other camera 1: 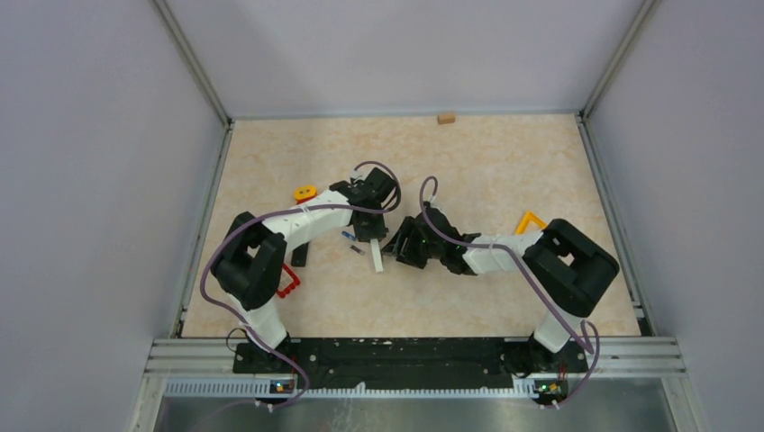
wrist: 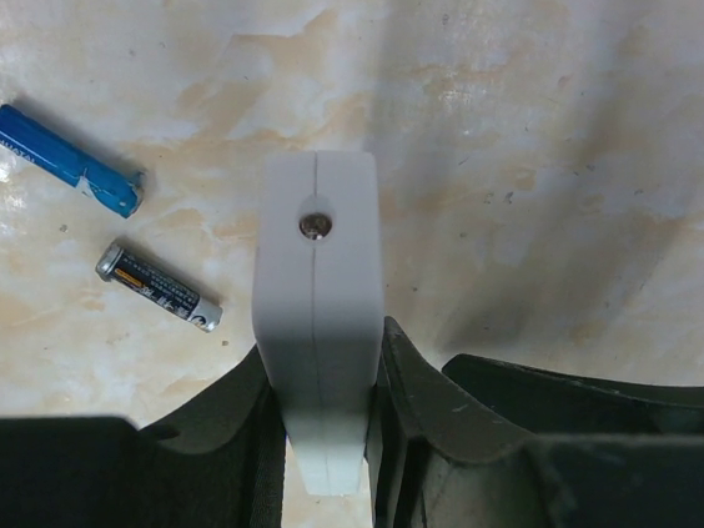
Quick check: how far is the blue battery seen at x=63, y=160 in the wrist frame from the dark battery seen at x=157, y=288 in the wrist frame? Roughly 48 mm.
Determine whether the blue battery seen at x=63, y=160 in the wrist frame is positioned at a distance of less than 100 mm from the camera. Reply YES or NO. NO.
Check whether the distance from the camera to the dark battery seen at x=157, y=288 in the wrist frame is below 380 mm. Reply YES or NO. YES.
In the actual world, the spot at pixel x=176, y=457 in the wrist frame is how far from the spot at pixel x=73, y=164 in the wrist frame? Roughly 128 mm.
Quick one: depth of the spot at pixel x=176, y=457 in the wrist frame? Roughly 42 mm.
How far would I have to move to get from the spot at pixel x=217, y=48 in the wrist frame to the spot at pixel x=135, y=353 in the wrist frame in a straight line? Roughly 111 mm.
